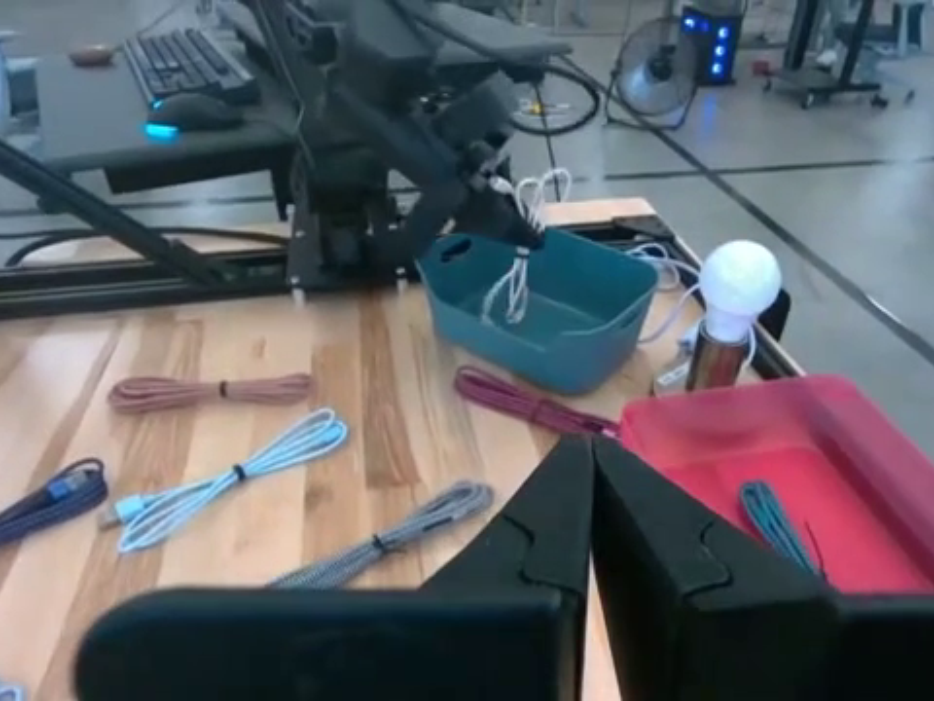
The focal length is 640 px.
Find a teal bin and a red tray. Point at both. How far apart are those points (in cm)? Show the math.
Teal bin: at (571, 343), depth: about 50.3 cm
Red tray: at (798, 435), depth: about 50.2 cm
Gap in the image plane: about 19.5 cm
Depth gap = 50.3 - 50.2 = 0.1 cm
Total distance = sqrt(gap in the image plane^2 + depth gap^2) = sqrt(19.5^2 + 0.1^2) = 19.5 cm
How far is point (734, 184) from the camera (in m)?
3.37
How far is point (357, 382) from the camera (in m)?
0.55
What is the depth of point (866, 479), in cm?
46.1
